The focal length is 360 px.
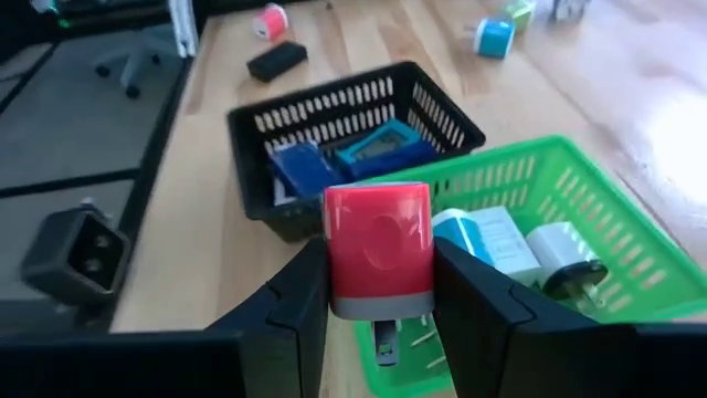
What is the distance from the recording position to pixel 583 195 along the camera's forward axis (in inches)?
7.92

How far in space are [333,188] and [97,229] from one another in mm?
207

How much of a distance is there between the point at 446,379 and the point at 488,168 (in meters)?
0.126

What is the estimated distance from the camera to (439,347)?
193 millimetres

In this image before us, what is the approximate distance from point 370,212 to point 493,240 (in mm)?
143

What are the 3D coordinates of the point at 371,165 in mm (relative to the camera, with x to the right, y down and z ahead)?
(13, -21, 243)

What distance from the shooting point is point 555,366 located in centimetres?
5.0

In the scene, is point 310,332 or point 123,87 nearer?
point 310,332

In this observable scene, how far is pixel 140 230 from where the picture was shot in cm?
27.2

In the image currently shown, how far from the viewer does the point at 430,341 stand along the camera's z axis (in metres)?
0.196

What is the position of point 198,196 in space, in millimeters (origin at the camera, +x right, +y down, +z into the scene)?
(-124, 0, 290)

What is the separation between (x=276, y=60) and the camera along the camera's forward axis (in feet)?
1.282

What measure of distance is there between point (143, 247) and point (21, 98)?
2632 mm

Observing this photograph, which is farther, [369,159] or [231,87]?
[231,87]

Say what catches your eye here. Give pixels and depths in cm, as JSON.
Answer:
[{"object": "green tray", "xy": [619, 239], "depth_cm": 18.4}, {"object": "red block", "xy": [377, 249], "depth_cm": 8.7}]

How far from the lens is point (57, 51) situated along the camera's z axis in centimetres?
248.6

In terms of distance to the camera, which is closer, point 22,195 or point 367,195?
point 367,195

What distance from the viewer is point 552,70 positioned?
35.6 centimetres
